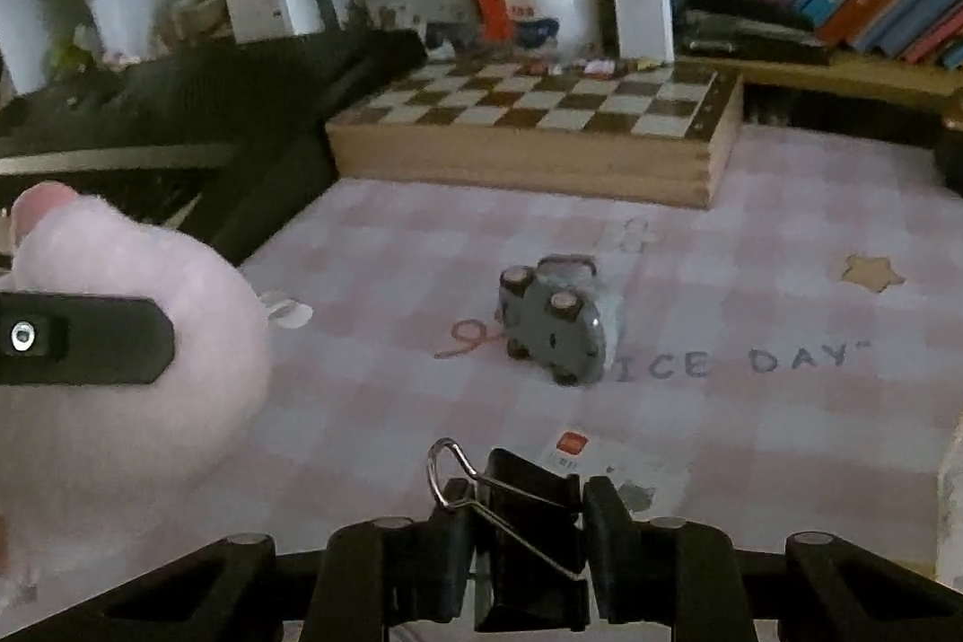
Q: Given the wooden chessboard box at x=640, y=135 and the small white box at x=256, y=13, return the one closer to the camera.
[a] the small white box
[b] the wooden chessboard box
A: b
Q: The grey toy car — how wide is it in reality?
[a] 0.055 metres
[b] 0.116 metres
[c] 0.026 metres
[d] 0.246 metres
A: a
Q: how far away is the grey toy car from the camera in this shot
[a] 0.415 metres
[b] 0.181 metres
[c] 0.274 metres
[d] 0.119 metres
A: c
